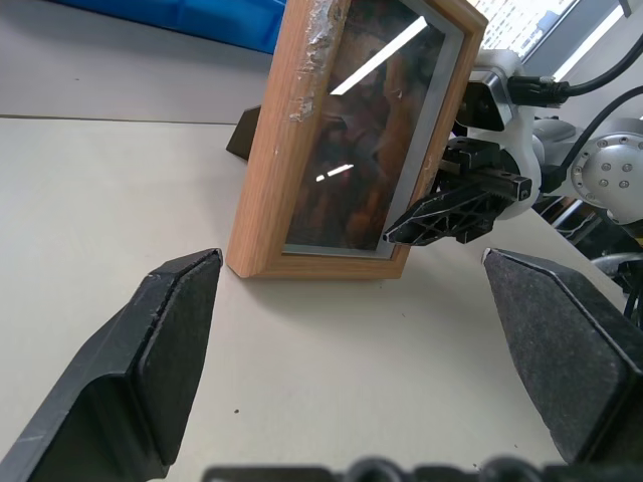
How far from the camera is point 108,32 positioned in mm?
309

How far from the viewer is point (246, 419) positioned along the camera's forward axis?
16.1 centimetres

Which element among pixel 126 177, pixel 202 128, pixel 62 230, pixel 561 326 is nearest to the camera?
pixel 561 326

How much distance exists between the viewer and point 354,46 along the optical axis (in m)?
0.198

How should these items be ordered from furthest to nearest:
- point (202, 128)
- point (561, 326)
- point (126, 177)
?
point (202, 128), point (126, 177), point (561, 326)

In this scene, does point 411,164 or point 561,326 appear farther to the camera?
point 411,164

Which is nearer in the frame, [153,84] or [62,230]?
[62,230]

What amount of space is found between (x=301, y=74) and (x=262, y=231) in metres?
0.074

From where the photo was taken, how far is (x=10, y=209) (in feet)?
0.553

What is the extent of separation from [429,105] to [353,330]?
0.141 m

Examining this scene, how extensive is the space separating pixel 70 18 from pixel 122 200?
0.193 metres

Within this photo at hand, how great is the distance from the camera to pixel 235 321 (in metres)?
0.192

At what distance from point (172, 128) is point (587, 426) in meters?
0.275

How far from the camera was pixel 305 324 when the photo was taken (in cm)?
21.5

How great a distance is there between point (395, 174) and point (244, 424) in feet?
0.531

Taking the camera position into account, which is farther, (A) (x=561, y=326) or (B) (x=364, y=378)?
(B) (x=364, y=378)

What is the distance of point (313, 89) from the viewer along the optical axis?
6.95 inches

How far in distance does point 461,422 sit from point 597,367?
18.2 centimetres

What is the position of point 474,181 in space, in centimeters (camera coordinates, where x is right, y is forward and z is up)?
(9.4, 24.2, 3.8)

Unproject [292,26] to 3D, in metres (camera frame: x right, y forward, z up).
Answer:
(-0.012, 0.170, 0.094)

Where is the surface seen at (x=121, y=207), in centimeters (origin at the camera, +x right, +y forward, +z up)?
(-10.2, 20.1, 1.8)

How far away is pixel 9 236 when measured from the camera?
0.526ft

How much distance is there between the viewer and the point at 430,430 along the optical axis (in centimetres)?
20.7
